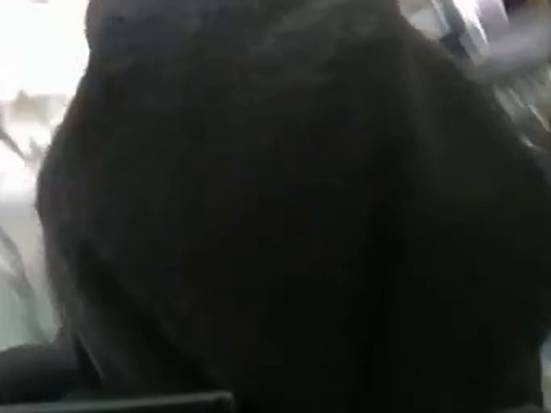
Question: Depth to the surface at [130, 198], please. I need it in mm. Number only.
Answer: 83

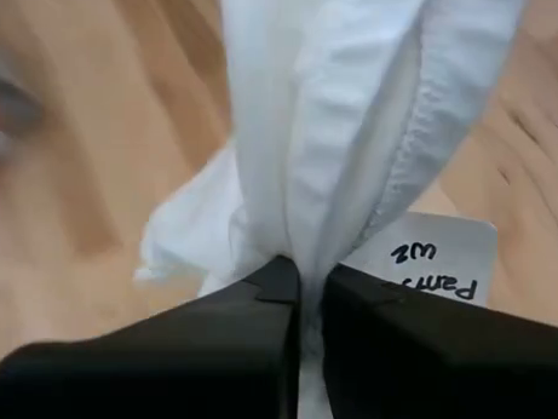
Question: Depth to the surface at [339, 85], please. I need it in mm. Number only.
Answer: 107

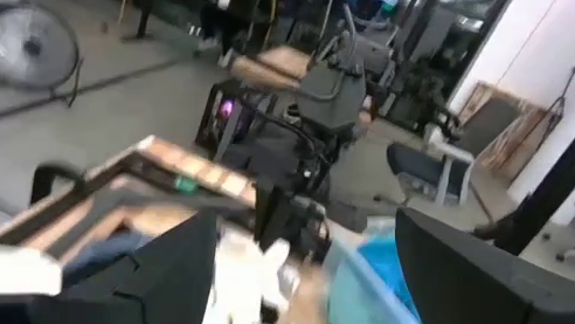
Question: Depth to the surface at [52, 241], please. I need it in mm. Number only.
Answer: 548

